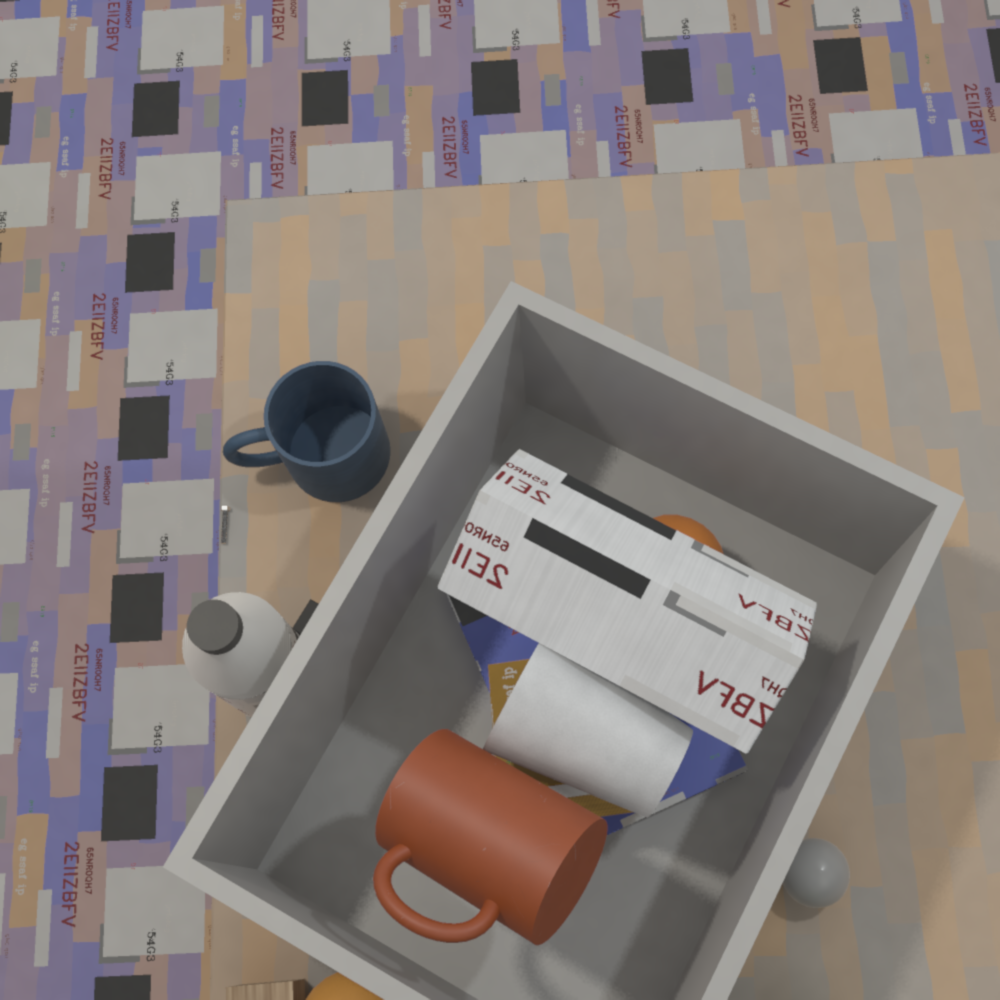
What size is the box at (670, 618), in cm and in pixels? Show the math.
Actual span ≈ 19.6 cm
Opposite edges: (470, 512), (789, 682)
Span in the image = √((789 − 470)² + (682 − 512)²) = 361 px
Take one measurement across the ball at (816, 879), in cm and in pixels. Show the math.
Actual span ≈ 4.1 cm
Opposite edges: (805, 905), (833, 845)
Span in the image = √((833 − 805)² + (905 − 845)²) = 66 px
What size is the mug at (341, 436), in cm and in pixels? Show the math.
Actual span ≈ 9.6 cm
Opposite edges: (265, 404), (389, 456)
Span in the image = √((389 − 265)² + (456 − 404)²) = 134 px
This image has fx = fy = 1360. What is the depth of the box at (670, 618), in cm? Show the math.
Distance = focal length × actual span ÷ span in the image = 1360 × 19.6 ÷ 361 = 73.8 cm
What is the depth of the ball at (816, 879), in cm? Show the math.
Distance = focal length × actual span ÷ span in the image = 1360 × 4.1 ÷ 66 = 84.5 cm
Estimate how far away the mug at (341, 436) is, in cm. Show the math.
Distance = focal length × actual span ÷ span in the image = 1360 × 9.6 ÷ 134 = 97.4 cm
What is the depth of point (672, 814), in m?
0.906
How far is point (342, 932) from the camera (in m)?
0.812
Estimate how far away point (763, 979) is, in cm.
87.6
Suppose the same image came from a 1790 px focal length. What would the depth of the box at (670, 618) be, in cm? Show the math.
Distance = focal length × actual span ÷ span in the image = 1790 × 19.6 ÷ 361 = 97.2 cm
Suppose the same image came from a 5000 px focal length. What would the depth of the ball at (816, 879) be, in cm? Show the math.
Distance = focal length × actual span ÷ span in the image = 5000 × 4.1 ÷ 66 = 310.6 cm
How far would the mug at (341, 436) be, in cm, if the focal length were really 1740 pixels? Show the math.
Distance = focal length × actual span ÷ span in the image = 1740 × 9.6 ÷ 134 = 124.7 cm
